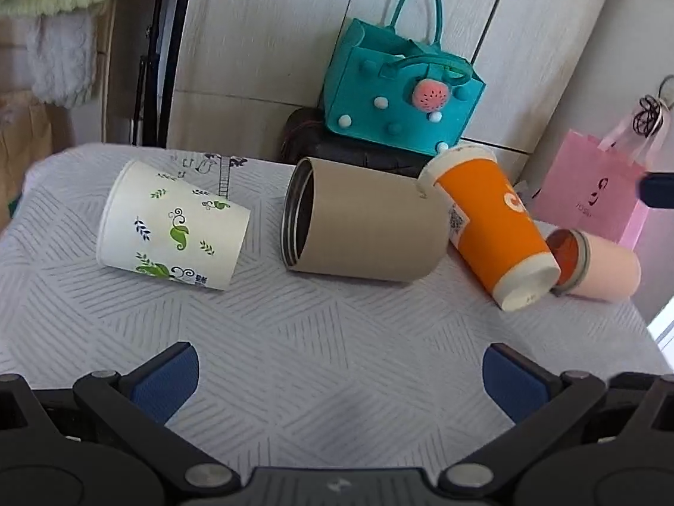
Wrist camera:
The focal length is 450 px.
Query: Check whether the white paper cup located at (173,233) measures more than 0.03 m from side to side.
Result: yes
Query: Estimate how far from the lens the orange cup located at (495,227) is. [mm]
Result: I'd estimate 337 mm.
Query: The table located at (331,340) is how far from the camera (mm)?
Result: Maybe 269 mm.
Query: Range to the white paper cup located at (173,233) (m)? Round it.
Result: Depth: 0.23 m.
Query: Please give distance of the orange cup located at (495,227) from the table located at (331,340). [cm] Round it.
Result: Straight line: 16 cm.
